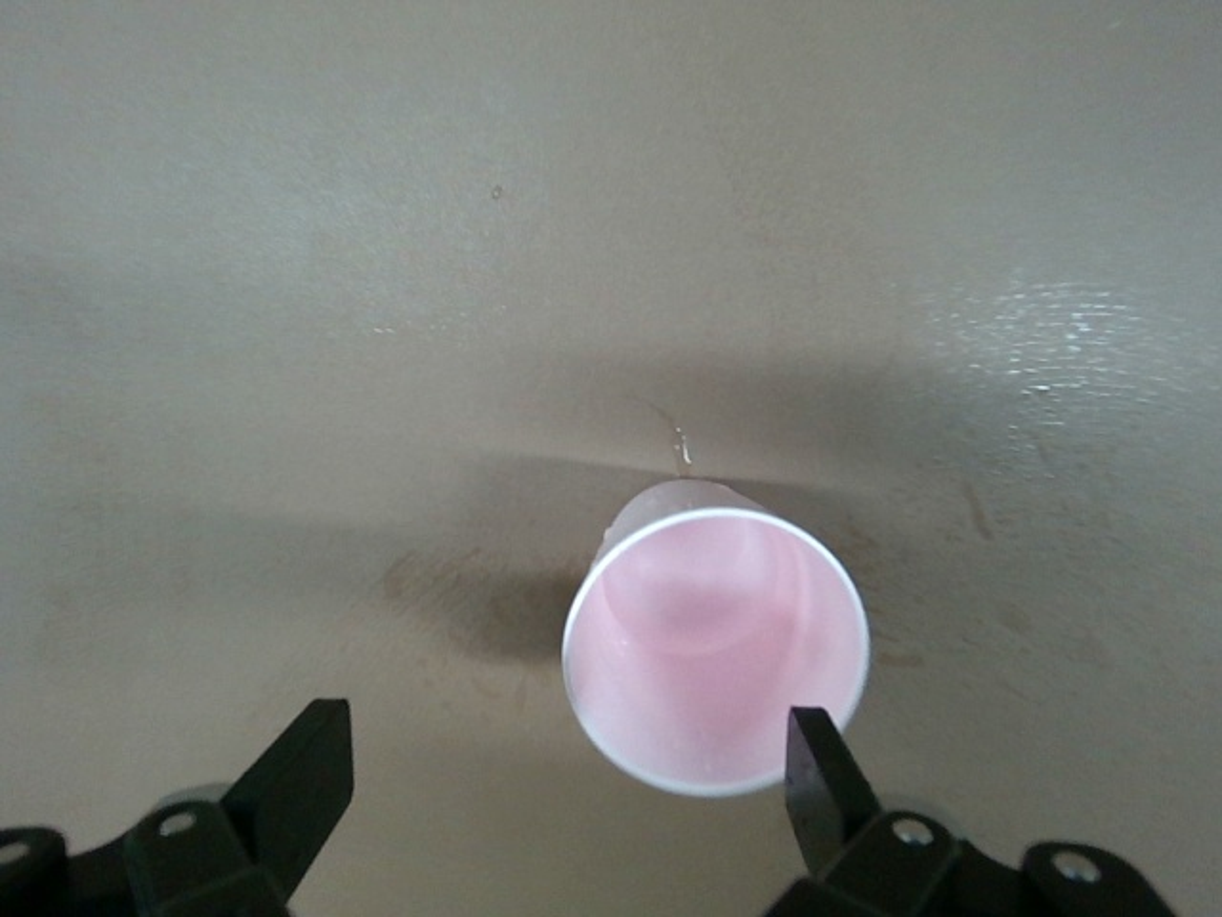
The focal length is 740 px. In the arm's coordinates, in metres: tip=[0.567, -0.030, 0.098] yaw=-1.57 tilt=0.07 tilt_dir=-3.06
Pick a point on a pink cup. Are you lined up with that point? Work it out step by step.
Pink cup: pixel (715, 619)
Spot straight below the gripper: (576, 692)
Error right in the image ≈ 0.046 m
Error up in the image ≈ -0.010 m (measured in the arm's xy plane; from this camera angle, the point appears above the landing spot)
Image right, in the arm's axes = (cos(yaw), sin(yaw)) = (cos(-1.57), sin(-1.57)) = (0.001, -1.000)
Image up, in the arm's axes = (-sin(yaw), cos(yaw)) = (1.000, 0.001)
Move = error right × image right + error up × image up = 0.046 × (0.001, -1.000) + (-0.010) × (1.000, 0.001) = (-0.010, -0.046) m
Goal = tip + move = (0.567, -0.030) + (-0.010, -0.046) = (0.557, -0.076) m
Length of the move = √((-0.010)² + (-0.046)²) = 0.047 m
Lined up (within 0.02 m)? 0.047 ≥ 0.02, so no
